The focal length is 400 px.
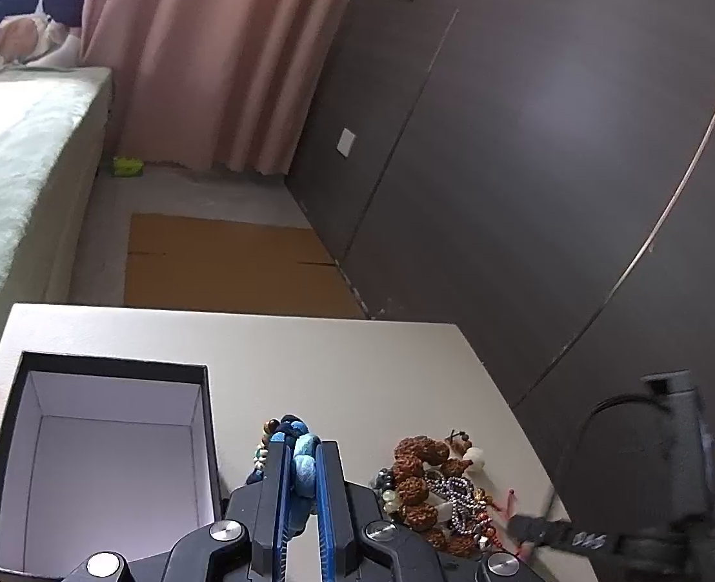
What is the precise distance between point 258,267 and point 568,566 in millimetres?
1040

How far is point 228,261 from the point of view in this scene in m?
1.08

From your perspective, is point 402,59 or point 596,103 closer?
point 596,103

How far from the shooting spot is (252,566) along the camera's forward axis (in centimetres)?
6.3

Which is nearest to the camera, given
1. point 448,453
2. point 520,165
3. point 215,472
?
point 215,472

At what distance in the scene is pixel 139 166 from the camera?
4.256ft

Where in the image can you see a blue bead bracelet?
[302,473]

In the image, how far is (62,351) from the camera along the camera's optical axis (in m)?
0.21

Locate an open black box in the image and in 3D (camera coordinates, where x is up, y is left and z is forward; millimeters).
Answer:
(194, 380), at (-43, 81, 182)

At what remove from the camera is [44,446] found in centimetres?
15.2

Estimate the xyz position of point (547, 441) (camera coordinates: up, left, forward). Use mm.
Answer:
(-254, -354, 625)

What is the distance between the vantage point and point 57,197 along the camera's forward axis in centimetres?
46.4

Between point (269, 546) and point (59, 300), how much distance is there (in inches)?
25.52

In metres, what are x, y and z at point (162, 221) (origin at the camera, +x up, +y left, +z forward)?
(0.233, 0.596, 1.127)

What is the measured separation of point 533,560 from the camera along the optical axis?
0.22 meters

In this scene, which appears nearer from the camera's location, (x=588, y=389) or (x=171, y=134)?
(x=588, y=389)

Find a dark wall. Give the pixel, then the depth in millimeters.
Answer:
[555, 160], 655 millimeters

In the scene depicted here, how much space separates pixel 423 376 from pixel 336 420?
104 mm

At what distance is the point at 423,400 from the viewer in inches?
12.47

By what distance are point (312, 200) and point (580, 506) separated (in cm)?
128.2
